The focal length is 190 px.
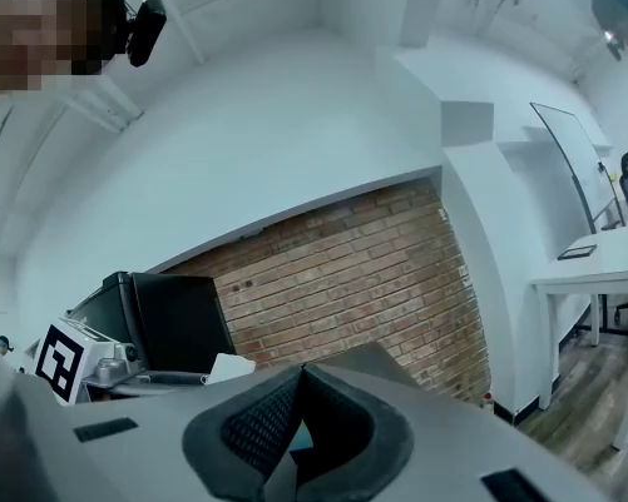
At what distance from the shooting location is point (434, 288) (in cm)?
82.6

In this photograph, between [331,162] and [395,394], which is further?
[331,162]

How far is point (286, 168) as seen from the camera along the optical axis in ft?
2.734

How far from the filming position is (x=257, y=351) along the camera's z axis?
2.650 feet

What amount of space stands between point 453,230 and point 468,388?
33.94 inches

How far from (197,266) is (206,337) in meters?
0.541

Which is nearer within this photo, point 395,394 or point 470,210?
point 395,394

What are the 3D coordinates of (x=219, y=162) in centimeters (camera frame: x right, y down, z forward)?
(-47.1, -46.2, 86.9)

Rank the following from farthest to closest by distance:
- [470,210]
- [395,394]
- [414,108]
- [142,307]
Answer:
[414,108] → [470,210] → [142,307] → [395,394]

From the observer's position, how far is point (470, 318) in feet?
2.565

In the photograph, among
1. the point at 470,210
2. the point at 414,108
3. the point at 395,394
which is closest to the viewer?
the point at 395,394

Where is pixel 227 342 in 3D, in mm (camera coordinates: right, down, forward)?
(-308, 322, 587)

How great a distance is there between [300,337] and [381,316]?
39.1 cm

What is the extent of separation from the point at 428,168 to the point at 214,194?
1022 mm

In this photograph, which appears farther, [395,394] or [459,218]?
[459,218]

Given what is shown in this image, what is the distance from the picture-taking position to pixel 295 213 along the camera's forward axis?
84.9cm

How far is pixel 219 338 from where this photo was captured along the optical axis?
55.6cm

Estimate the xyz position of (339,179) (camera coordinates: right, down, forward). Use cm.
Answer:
(11.0, -31.3, 80.8)

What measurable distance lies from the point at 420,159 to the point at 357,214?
41.1 centimetres

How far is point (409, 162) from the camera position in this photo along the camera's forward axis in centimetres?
81.3

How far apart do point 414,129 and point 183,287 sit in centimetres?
122.9

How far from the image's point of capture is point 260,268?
88.9 cm

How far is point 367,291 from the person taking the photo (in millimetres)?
842
